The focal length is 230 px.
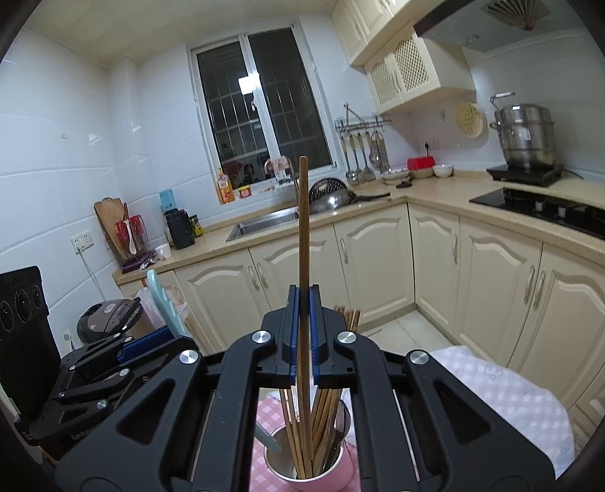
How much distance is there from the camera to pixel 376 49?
116.4 centimetres

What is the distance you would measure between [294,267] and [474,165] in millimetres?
1273

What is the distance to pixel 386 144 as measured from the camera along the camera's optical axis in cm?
165.0

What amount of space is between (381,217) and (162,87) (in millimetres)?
1789

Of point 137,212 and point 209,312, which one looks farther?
point 137,212

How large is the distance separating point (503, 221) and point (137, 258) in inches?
68.34

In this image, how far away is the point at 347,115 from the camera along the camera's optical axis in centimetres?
155.5

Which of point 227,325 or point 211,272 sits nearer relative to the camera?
point 211,272

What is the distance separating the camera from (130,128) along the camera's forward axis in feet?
3.798

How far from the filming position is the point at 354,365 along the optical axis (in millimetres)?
69

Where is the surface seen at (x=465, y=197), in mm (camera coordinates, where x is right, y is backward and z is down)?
(704, -843, -155)

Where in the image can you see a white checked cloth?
[503,390]

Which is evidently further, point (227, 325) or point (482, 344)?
point (227, 325)

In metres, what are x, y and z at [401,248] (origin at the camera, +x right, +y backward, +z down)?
(0.535, -1.225, 0.083)

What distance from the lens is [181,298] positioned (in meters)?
1.078

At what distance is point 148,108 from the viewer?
50.26 inches

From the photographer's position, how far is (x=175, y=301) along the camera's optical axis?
104.2 cm

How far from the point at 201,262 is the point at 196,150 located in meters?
0.854
